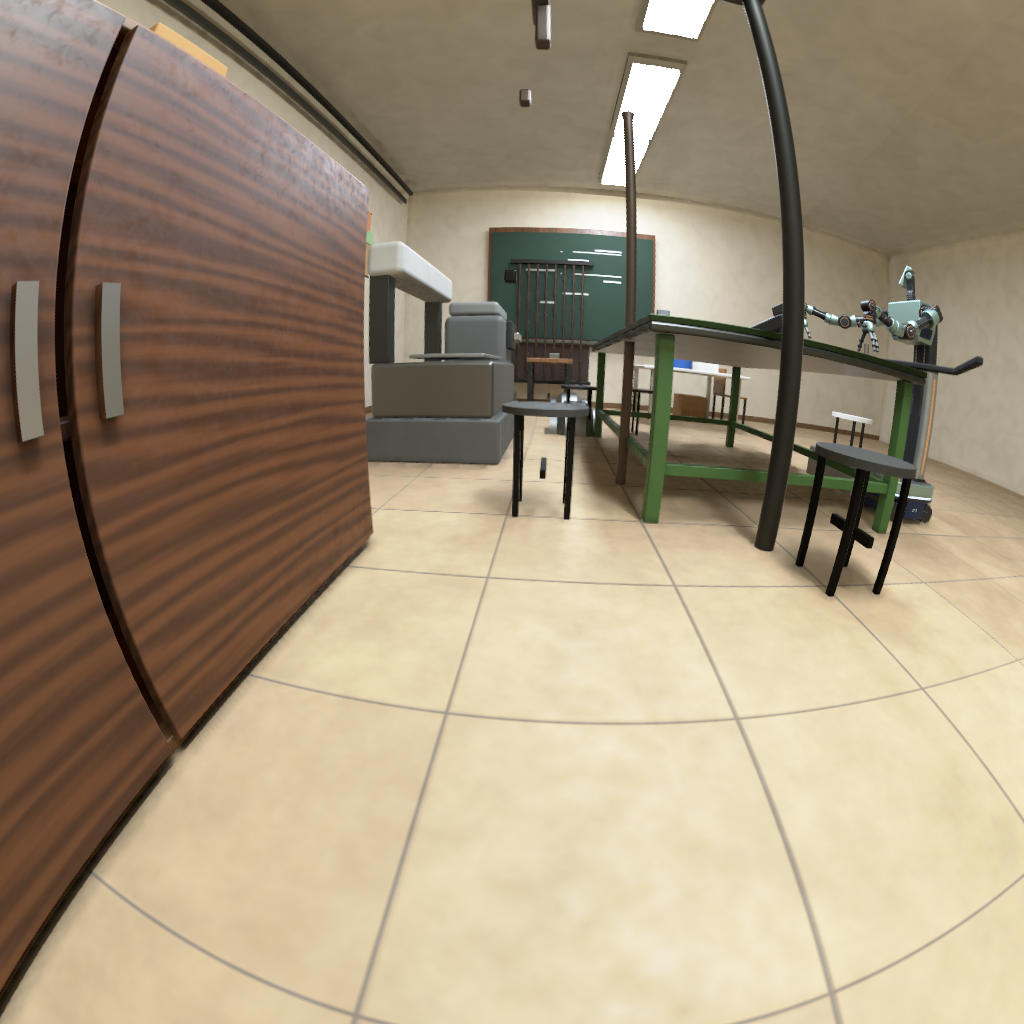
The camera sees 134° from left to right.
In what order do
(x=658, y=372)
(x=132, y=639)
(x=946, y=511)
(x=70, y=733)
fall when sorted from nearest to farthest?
(x=70, y=733), (x=132, y=639), (x=658, y=372), (x=946, y=511)

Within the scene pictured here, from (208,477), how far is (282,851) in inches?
26.46

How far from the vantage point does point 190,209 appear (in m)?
0.497

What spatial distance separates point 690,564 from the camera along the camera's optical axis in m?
1.472

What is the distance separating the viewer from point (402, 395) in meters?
2.793

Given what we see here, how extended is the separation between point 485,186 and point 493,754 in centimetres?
819.6

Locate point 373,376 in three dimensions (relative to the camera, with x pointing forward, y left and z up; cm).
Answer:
(276.6, 93.8, 91.8)

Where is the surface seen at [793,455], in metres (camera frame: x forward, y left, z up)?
(3.872, -2.927, 0.587)

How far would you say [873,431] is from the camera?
6.801m

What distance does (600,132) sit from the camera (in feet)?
13.421

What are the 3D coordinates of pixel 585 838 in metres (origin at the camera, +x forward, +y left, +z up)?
(0.533, -0.112, -0.500)

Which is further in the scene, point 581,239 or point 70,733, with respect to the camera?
point 581,239

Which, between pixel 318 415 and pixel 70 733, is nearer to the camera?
pixel 70 733

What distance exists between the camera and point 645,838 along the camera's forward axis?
52.3 cm

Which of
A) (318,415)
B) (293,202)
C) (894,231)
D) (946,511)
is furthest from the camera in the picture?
(894,231)

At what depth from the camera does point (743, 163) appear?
13.616ft

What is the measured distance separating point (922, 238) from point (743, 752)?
924.0 centimetres

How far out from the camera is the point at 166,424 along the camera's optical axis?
572 mm

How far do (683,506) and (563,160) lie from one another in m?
6.002

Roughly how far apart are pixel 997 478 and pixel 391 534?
8162 mm

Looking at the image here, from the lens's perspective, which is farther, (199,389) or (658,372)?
(658,372)

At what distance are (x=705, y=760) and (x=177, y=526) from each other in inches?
41.22

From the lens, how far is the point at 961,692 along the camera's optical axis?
64.8cm
